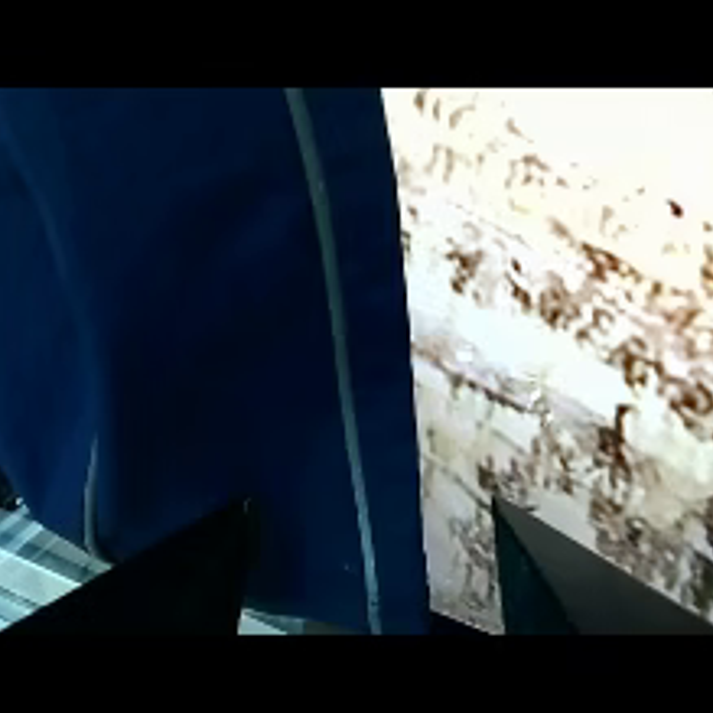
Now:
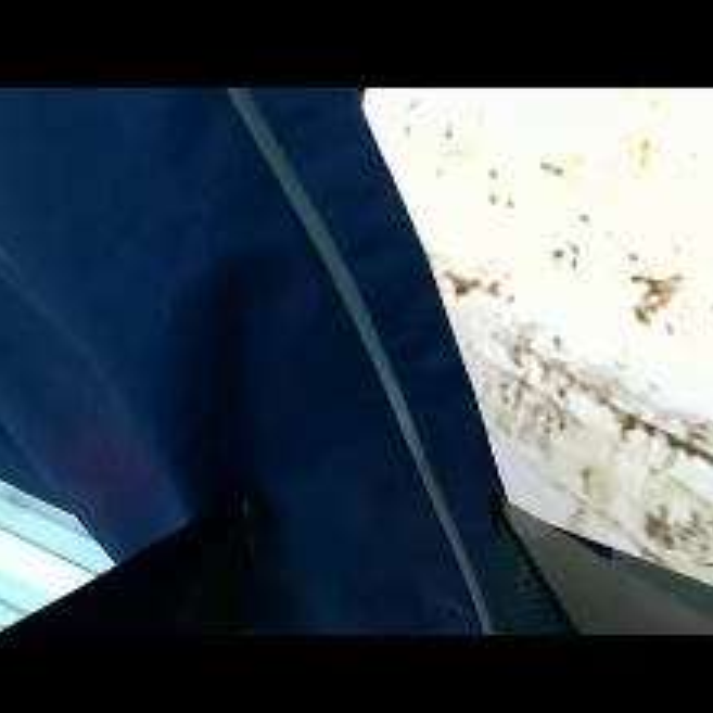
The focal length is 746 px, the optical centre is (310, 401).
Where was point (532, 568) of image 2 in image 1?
on the gripper
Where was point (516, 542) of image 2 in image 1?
on the gripper
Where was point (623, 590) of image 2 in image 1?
on the gripper
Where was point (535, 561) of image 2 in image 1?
on the gripper
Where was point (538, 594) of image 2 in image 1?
on the gripper
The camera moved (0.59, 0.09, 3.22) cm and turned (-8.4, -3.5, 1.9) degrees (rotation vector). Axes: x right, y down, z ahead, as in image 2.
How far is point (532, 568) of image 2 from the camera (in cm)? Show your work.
In image 1: it moves with the camera, so can't triangulate
Depth ~ 13.5 cm
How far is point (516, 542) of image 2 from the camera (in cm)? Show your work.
In image 1: it moves with the camera, so can't triangulate
Depth ~ 14.3 cm
